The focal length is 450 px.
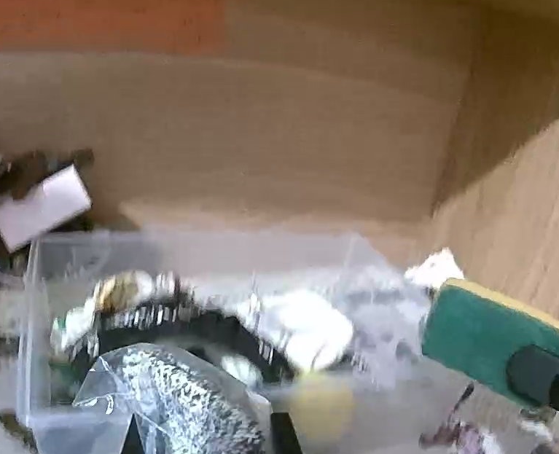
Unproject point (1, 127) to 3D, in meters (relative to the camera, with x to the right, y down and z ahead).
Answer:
(-0.226, -0.095, 0.320)

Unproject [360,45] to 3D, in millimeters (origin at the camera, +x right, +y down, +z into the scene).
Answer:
(88, -192, 441)

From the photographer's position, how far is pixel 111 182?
38.9 centimetres

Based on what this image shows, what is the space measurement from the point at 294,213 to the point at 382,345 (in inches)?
7.78

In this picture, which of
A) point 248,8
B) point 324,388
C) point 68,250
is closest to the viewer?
point 324,388

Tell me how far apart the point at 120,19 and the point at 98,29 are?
0.065ft

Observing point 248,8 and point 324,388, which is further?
point 248,8

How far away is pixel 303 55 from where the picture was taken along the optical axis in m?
0.421

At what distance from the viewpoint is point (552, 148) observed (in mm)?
416

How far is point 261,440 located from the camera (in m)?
0.094

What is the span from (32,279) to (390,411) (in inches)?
8.71

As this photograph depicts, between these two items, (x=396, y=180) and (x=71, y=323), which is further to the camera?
(x=396, y=180)

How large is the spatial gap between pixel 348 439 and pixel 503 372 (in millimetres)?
121

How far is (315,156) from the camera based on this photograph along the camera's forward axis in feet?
1.561

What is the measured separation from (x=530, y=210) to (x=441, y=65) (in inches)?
7.68

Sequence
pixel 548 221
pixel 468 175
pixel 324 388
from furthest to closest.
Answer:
pixel 468 175, pixel 548 221, pixel 324 388

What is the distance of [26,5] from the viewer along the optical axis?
290 mm

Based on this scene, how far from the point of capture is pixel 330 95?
45.3 centimetres

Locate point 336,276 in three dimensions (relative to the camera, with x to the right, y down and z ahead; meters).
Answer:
(0.051, 0.043, 0.401)

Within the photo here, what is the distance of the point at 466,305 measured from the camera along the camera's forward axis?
166 millimetres

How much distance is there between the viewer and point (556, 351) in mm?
150

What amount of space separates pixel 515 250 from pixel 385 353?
9.22 inches

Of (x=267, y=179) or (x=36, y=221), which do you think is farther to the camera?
(x=267, y=179)
